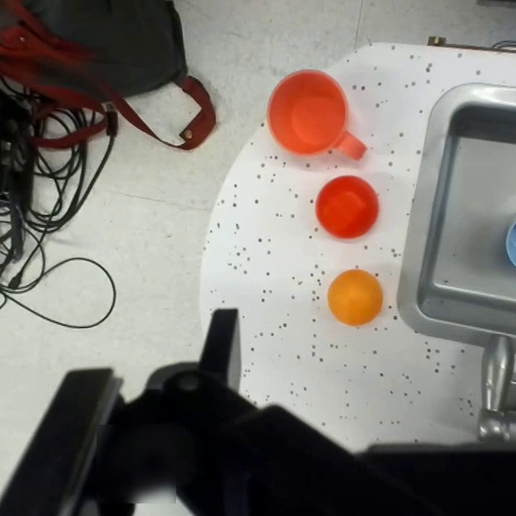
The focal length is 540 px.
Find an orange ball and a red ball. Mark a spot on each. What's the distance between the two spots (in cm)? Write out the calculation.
Orange ball: pixel (354, 297), depth: about 39.4 cm
Red ball: pixel (347, 207), depth: about 39.4 cm
Difference across the image: about 6.6 cm
Depth difference = 39.4 - 39.4 = 0.0 cm
Total distance = sqrt(difference across the image^2 + depth difference^2) = sqrt(6.6^2 + 0.0^2) = 6.6 cm
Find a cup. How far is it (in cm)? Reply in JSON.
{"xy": [307, 113], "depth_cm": 38.5}
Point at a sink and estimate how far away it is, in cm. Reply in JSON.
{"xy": [427, 222], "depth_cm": 40.4}
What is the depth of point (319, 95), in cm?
38.0
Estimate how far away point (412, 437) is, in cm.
43.9
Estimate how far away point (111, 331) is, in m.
1.211
